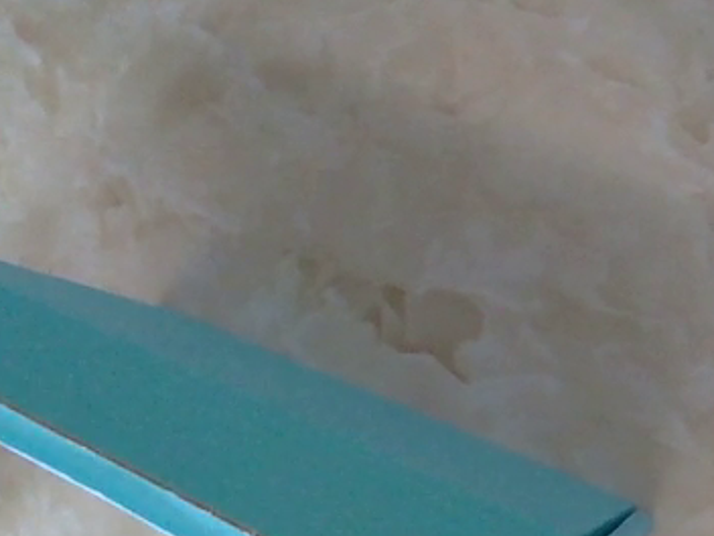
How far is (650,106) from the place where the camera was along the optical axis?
0.259 meters

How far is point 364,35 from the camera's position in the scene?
31.0 cm

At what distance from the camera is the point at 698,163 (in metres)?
0.249

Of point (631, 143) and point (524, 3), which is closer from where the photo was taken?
point (631, 143)

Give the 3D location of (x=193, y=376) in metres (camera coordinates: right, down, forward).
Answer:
(-0.033, 0.022, 0.168)

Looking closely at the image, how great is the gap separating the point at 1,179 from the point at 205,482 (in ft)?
0.882

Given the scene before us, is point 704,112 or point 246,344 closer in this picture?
point 704,112

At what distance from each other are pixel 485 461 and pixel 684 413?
0.067m

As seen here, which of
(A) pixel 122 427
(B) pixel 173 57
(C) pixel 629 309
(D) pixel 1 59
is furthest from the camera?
(D) pixel 1 59

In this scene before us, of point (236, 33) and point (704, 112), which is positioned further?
point (236, 33)

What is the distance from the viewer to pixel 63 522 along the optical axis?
32.5 cm

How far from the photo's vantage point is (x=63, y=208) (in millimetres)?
355

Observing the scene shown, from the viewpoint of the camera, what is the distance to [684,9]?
0.260 m

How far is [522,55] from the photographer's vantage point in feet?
0.924

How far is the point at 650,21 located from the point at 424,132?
85mm

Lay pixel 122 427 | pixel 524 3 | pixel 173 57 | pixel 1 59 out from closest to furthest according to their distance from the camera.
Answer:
pixel 122 427, pixel 524 3, pixel 173 57, pixel 1 59

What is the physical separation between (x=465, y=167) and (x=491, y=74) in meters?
0.034

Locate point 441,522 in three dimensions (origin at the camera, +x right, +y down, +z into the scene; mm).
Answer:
(15, 45, 137)

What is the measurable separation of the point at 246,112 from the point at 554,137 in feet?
0.404

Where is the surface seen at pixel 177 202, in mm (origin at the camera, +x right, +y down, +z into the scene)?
(-69, -25, 332)

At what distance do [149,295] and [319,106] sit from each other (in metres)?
0.100

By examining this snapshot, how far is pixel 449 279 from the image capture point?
277 mm

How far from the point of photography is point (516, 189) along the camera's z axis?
27.3cm
